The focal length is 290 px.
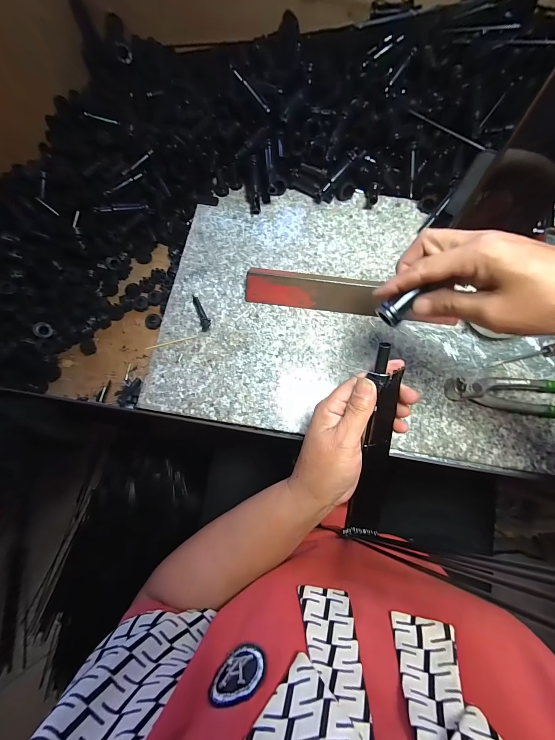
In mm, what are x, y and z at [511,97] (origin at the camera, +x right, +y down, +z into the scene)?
(293, -341, 367)

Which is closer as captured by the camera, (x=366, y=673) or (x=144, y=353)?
(x=366, y=673)

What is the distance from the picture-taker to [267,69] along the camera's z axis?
0.407m

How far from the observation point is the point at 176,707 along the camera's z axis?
168 millimetres

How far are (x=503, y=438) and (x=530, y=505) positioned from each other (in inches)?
23.77

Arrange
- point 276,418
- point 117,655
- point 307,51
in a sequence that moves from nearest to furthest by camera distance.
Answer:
point 117,655, point 276,418, point 307,51

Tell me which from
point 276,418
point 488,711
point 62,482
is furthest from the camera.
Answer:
point 62,482

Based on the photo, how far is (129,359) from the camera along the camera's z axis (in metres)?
0.368

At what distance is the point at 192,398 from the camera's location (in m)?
0.329

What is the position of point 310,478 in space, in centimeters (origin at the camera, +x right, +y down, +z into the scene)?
(2.6, 8.7, 23.4)

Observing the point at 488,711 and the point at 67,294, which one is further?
the point at 67,294

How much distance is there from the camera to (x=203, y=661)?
19.6 cm

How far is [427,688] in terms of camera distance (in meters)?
0.175

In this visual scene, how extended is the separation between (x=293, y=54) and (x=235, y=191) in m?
0.201

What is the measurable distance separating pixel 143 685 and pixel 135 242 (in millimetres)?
452

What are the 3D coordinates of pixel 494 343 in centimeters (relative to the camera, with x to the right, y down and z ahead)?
(26.5, -3.2, 35.8)

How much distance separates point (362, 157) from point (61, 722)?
23.54 inches

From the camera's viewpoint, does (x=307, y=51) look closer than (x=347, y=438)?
No

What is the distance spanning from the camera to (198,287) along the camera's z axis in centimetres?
37.2

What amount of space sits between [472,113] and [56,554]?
1.551 m

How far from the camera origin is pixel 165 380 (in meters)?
0.335

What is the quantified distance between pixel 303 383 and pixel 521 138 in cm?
34.5

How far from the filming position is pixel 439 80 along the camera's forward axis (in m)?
0.372
